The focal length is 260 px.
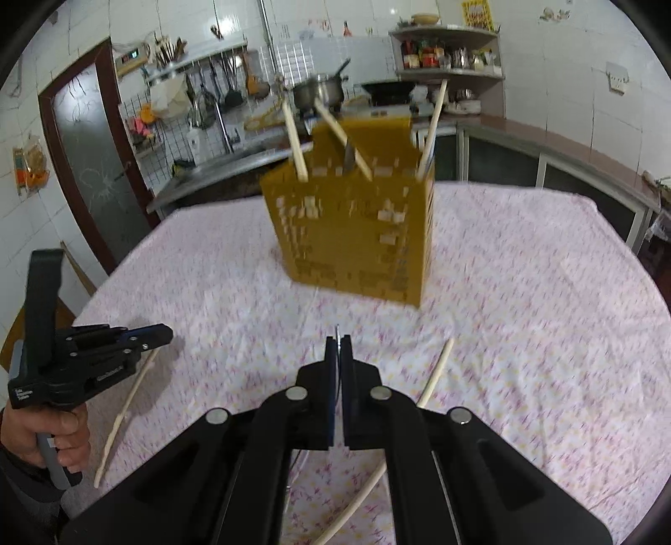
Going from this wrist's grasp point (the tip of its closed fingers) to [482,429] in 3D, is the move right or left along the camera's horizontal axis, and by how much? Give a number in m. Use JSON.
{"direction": "right", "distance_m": 0.042}

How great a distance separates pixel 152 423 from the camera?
17.5 cm

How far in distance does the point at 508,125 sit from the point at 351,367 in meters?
1.60

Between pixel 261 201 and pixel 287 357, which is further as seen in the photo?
pixel 261 201

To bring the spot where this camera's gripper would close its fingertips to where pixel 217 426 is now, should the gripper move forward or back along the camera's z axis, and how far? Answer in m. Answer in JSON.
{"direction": "back", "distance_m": 0.068}

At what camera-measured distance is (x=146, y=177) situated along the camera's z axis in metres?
1.17

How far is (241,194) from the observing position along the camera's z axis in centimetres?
102.7

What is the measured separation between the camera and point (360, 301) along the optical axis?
26.2 centimetres

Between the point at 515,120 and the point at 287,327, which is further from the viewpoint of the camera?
the point at 515,120

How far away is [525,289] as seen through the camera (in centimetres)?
22.6

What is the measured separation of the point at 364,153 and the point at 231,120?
1.33 metres

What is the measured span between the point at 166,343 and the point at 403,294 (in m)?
0.24

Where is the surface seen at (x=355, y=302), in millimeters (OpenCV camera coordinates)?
(20, 27, 261)

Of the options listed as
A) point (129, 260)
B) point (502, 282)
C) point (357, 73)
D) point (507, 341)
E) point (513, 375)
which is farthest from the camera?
point (357, 73)

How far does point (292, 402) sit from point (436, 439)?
48mm

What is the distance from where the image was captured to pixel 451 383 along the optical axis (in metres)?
0.18

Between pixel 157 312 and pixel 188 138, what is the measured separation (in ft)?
4.26

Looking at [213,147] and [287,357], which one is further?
[213,147]

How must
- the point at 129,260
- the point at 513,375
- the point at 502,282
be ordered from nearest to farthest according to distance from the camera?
the point at 513,375, the point at 502,282, the point at 129,260

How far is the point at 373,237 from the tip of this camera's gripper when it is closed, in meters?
0.11

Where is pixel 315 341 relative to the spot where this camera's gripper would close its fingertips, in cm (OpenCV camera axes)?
(-2.0, 2.3, 10.1)

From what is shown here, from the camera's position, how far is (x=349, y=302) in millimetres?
263

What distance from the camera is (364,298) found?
26.3 centimetres

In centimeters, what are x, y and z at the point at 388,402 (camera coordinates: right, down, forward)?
(1.7, 4.0, 7.3)

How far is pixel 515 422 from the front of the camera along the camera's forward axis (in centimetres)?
13.6

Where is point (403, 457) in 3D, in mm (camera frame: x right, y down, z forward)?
(17, 45, 51)

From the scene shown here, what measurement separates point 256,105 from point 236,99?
0.17m
